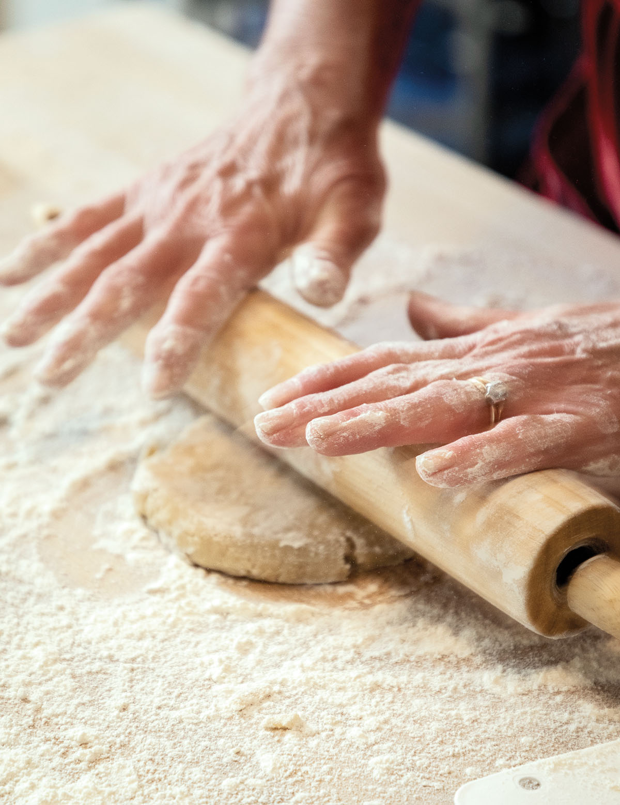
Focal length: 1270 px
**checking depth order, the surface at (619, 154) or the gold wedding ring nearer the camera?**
the gold wedding ring

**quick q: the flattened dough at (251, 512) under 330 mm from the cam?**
no

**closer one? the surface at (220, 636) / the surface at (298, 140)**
the surface at (220, 636)

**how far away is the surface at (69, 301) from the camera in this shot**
637 mm

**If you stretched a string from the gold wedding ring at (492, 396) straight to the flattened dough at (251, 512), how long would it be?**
127 mm

